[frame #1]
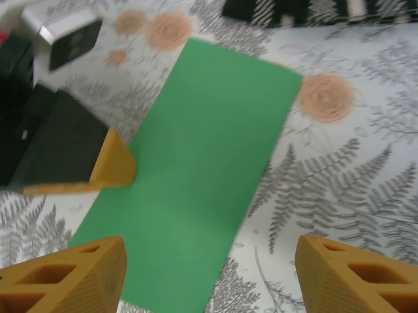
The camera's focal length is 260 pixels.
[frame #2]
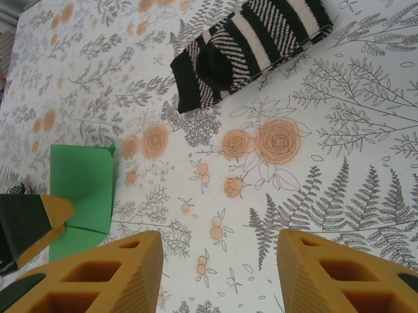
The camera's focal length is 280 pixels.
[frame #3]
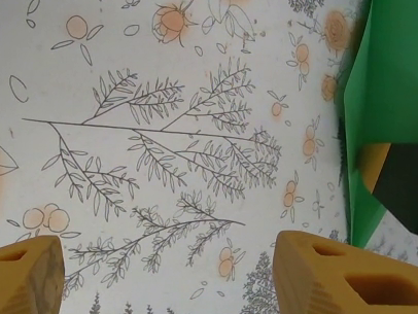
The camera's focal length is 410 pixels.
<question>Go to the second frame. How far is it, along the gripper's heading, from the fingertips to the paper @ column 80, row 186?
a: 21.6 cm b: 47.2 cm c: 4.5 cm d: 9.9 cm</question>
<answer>a</answer>
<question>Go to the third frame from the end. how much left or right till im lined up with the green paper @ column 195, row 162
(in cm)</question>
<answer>left by 1.1 cm</answer>
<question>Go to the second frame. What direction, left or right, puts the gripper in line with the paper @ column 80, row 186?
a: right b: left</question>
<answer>b</answer>
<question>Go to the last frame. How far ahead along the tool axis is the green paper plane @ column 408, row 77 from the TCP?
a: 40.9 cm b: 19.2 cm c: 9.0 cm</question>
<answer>b</answer>
